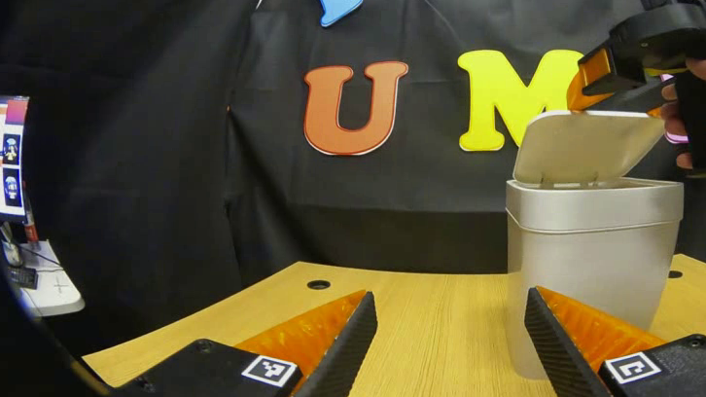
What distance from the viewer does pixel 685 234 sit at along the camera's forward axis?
0.460 metres

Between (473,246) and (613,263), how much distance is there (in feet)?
1.704

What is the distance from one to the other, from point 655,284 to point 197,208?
1.024m

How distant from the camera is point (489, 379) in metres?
0.307

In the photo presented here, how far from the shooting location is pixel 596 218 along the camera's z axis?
215 mm

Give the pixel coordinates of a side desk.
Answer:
[45, 284]

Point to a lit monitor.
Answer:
(0,153)

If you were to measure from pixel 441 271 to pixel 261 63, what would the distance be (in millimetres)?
885

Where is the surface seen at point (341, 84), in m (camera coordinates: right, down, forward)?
(-0.046, -0.351, 0.812)

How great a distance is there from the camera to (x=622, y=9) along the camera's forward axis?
1.614ft

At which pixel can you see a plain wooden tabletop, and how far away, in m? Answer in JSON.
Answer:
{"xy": [441, 352], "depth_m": 0.394}

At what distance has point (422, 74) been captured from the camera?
2.403 feet

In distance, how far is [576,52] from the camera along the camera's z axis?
1.863 ft

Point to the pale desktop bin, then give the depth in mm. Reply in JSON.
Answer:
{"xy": [589, 266], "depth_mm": 224}

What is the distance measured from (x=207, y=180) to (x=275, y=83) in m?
0.387

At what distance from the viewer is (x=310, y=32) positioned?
0.841 m

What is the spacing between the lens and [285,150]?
0.885 meters

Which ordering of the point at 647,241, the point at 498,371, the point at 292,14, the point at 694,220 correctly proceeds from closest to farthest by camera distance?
the point at 647,241
the point at 498,371
the point at 694,220
the point at 292,14

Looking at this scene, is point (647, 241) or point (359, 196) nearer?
point (647, 241)

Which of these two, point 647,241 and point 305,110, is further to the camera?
point 305,110

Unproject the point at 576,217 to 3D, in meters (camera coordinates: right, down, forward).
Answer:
(0.193, 0.025, 0.223)
